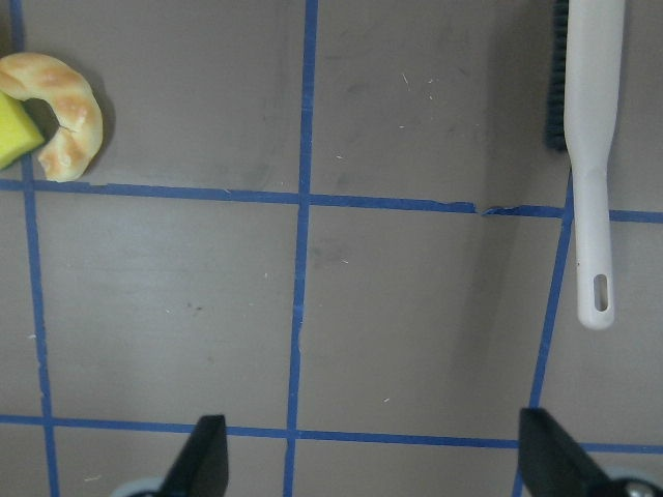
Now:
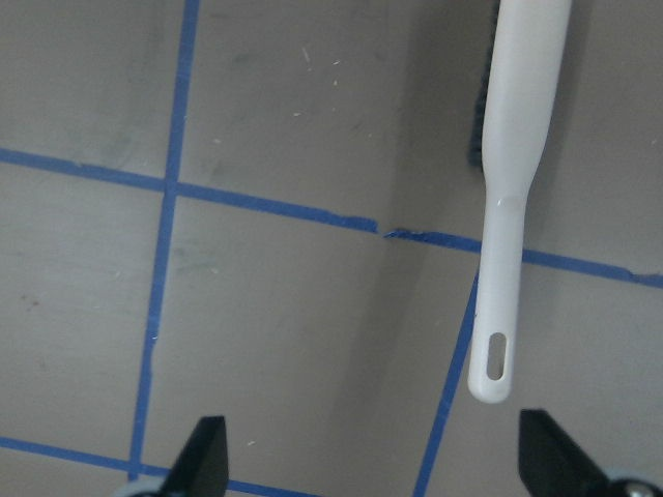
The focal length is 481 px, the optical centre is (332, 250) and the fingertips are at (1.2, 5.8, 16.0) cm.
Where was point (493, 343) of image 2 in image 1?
[597, 282]
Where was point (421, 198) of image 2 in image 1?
[509, 180]
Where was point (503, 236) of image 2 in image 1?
[593, 200]
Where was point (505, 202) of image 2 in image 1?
[590, 173]
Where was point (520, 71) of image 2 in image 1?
[591, 71]
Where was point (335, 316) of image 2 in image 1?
[447, 285]
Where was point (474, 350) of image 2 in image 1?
[581, 291]
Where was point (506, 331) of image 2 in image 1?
[605, 272]
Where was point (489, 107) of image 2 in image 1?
[568, 100]
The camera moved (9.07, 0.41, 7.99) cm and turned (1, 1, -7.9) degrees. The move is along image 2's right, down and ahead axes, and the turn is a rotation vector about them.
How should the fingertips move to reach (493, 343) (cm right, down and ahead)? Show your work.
Match in image 1: (597, 282)
Lens distortion: small
With the camera's turn undone = (597, 282) rotated by (-1, -1, 7.9) degrees = (579, 325)
Disparity in x = 579 - 493 = 86 px
Pixels from centre = 579 - 332 = 247 px
Depth = (focal length × move right - pixels from centre × move ahead) / disparity = (481 × 9.07 - 247 × 7.99) / 86 = (4362.67 - 1973.53) / 86 = 2389.14 / 86 = 27.8 cm
Right of the camera = (x - centre x) × depth / focal length = (493 - 332) × 27.8 / 481 = 9.3 cm
Down from the camera = (y - centre y) × depth / focal length = (343 - 250) × 27.8 / 481 = 5.4 cm
Offset = (right, down, depth) - fingertips = (9.3, 5.4, 27.8) - (1.2, 5.8, 16.0) = (8.1, -0.4, 11.8) cm
Between the fingers? no
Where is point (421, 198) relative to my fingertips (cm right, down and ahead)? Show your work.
Match in image 1: (509, 180)
Lens distortion: small
With the camera's turn undone = (509, 180) rotated by (-1, -1, 7.9) degrees = (506, 213)
Disparity in x = 506 - 421 = 85 px
Pixels from centre = 506 - 332 = 174 px
Depth = (focal length × move right - pixels from centre × move ahead) / disparity = (481 × 9.07 - 174 × 7.99) / 85 = (4362.67 - 1390.26) / 85 = 2972.41 / 85 = 35.0 cm
Right of the camera = (x - centre x) × depth / focal length = (421 - 332) × 35.0 / 481 = 6.5 cm
Down from the camera = (y - centre y) × depth / focal length = (198 - 250) × 35.0 / 481 = -3.8 cm
Offset = (right, down, depth) - fingertips = (6.5, -3.8, 35.0) - (1.2, 5.8, 16.0) = (5.3, -9.6, 19.0) cm
Between the fingers? no
